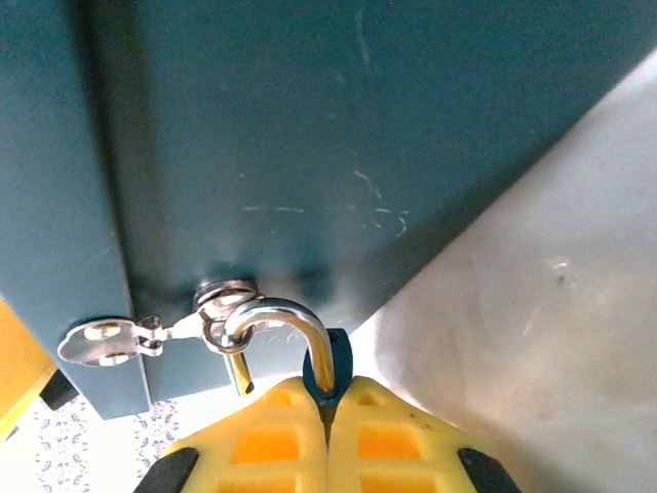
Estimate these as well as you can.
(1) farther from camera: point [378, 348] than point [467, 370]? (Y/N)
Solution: Y.
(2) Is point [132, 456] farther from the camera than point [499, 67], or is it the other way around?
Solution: point [132, 456]
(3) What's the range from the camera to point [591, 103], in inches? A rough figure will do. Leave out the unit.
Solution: 2
